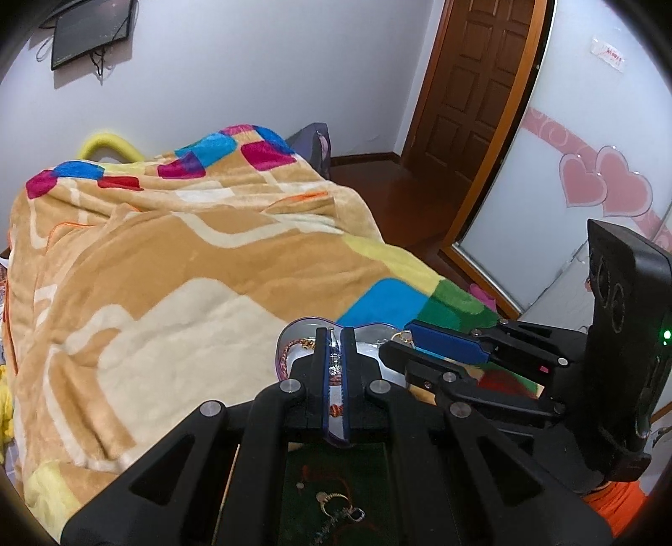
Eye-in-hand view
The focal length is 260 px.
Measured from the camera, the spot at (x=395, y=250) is 0.332 metres away.
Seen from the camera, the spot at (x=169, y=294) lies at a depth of 0.203 metres.
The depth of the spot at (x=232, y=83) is 0.939 metres.
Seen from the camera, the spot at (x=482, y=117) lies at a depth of 1.261 metres.
